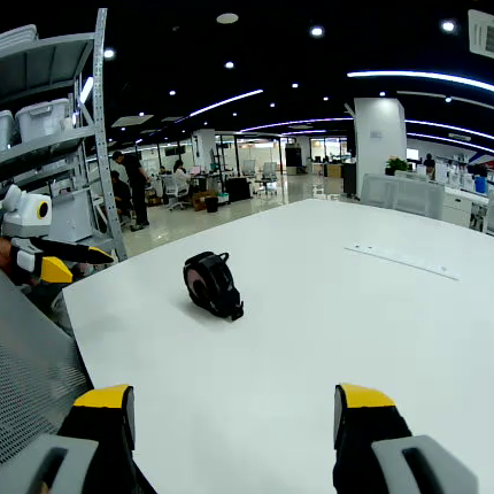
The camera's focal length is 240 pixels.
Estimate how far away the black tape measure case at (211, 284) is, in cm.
35.3
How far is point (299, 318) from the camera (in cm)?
33.3
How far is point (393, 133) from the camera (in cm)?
373.8
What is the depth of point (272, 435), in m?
0.181
